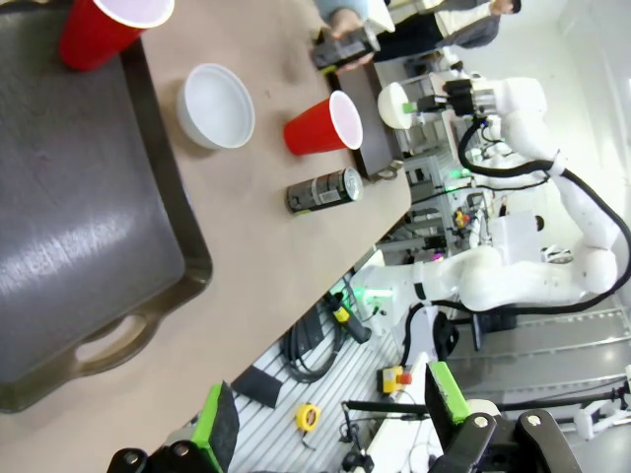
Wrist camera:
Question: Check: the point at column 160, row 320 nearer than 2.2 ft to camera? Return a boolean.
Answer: True

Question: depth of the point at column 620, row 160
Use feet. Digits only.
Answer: 9.0

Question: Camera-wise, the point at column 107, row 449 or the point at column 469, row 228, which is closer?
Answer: point at column 107, row 449

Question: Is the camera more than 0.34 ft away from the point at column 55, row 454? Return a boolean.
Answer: True

